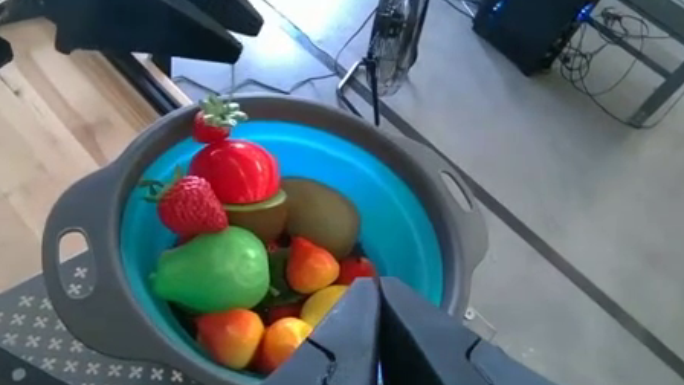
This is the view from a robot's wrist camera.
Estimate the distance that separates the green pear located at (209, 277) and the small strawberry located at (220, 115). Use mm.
99
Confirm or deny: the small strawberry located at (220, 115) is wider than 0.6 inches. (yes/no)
yes
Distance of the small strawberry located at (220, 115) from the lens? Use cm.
29.2
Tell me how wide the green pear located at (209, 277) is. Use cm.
4.0
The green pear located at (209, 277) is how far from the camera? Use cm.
24.9
